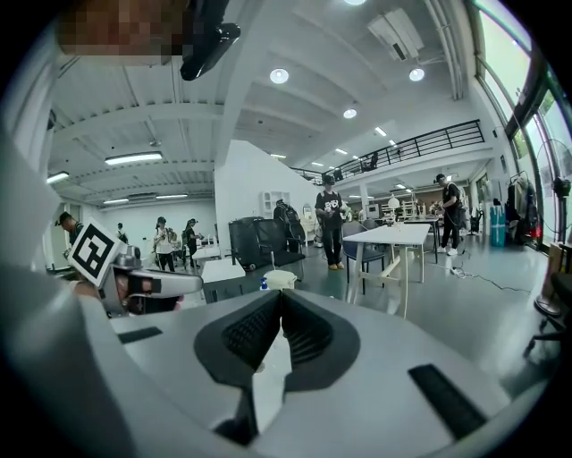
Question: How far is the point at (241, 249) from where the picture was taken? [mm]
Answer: 2545 millimetres

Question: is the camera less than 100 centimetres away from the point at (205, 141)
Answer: no

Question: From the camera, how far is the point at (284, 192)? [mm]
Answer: 4230 millimetres

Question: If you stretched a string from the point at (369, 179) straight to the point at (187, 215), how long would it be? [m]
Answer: 7.202 metres

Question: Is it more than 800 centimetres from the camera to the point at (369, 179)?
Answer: no

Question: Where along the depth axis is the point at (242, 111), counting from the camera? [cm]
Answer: 425.0 centimetres

